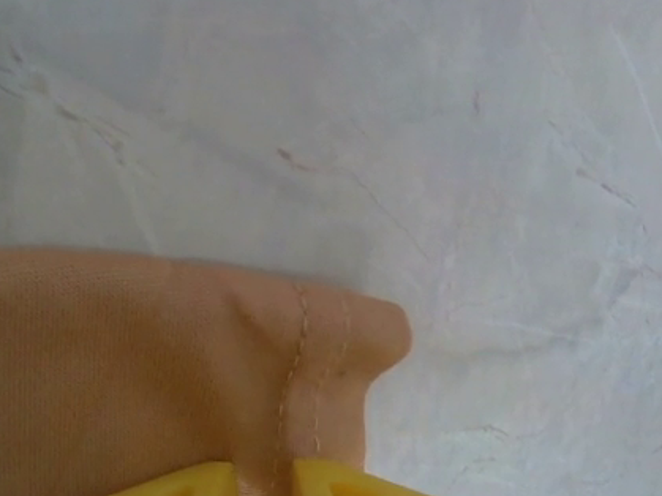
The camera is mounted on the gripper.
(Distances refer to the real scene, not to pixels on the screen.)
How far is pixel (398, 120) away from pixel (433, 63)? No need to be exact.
about 1 centimeter

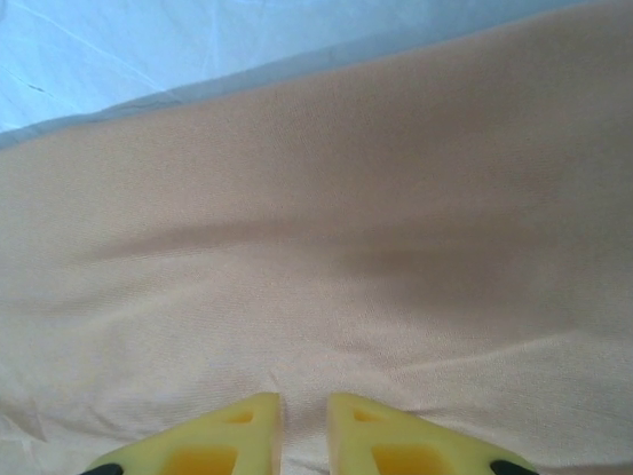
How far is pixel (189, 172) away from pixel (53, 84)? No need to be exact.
about 5 centimeters

